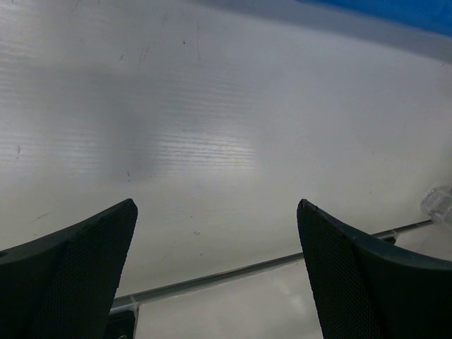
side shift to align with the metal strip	Left: 0.113m
